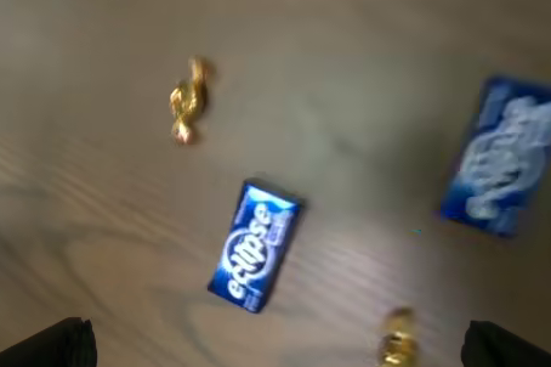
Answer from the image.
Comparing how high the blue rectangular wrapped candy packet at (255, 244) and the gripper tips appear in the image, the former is higher.
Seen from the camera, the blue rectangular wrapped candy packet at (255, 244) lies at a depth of 0.288 m.
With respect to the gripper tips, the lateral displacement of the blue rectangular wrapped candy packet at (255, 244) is 0.032 m to the left.
